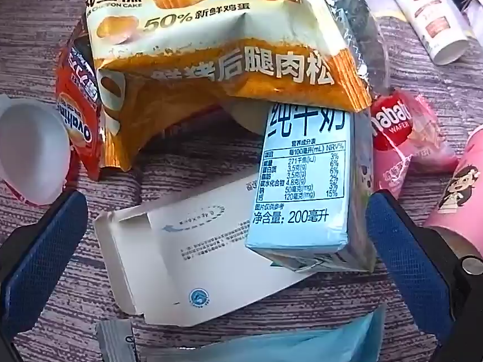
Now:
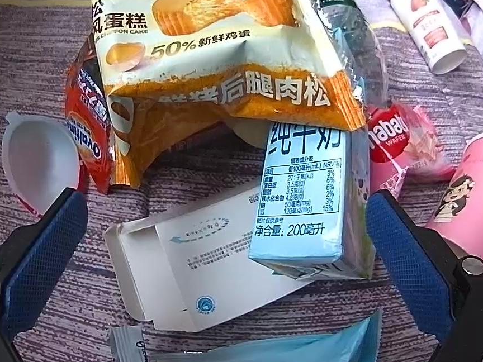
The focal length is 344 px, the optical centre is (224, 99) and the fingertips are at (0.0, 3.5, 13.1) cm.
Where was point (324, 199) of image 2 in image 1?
[328, 184]
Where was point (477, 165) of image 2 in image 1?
[482, 155]
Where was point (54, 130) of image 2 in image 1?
[44, 114]
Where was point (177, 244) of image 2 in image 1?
[170, 233]
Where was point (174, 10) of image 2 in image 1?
out of view
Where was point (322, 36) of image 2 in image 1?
[324, 14]
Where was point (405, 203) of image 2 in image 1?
[407, 194]
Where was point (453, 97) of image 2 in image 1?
[454, 88]
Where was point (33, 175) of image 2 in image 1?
[22, 161]
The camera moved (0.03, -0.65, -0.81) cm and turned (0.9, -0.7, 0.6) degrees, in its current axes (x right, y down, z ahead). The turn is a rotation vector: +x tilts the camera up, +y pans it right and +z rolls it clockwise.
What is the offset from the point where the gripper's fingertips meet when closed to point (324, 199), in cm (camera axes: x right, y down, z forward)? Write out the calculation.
In image 1: (328, 184)
Lens distortion: too large to triangulate
Depth ~ 12.0 cm
Right of the camera ~ 3.7 cm
Down from the camera ~ 3.7 cm
From the fingertips = (right, down, depth) - fingertips = (3.7, 3.7, 12.0) - (0.0, 3.5, 13.1) = (3.7, 0.2, -1.1) cm
Is that point where the fingertips would close? maybe
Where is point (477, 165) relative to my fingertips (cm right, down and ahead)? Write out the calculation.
In image 1: (482, 155)
Lens distortion: significant, but it mostly cancels in the depth
Corrected for the turn = (482, 155) rotated by (-0.9, 0.7, -0.6) degrees = (490, 158)
Parallax in x = 490 - 477 = 13 px
Pixels from centre = 490 - 224 = 266 px
Depth = (focal length * move right - pixels from centre * move ahead) / parallax = (344 * 0.03 - 266 * (-0.81)) / 13 = (10.32 - (-215.46)) / 13 = 225.78 / 13 = 17.4 cm
Right of the camera ~ 16.2 cm
Down from the camera ~ 4.2 cm
From the fingertips = (right, down, depth) - fingertips = (16.2, 4.2, 17.4) - (0.0, 3.5, 13.1) = (16.2, 0.7, 4.3) cm
Is that point where the fingertips would close? no
